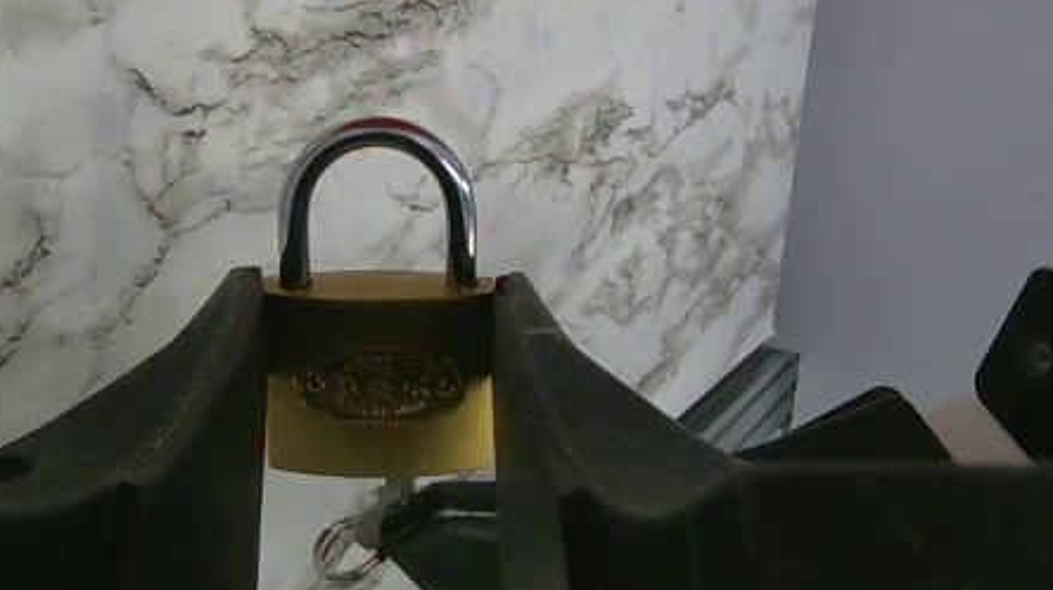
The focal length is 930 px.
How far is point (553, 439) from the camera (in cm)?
8.1
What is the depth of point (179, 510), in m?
0.082
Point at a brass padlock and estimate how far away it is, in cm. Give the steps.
Pixel: (380, 366)
Edges: (378, 119), (378, 477)
Apparent span = 477 - 119 = 358 px
Actual span: about 5.7 cm
Distance = focal length * actual span / apparent span = 930 * 5.7 / 358 = 14.8 cm
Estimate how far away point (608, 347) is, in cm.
48.2
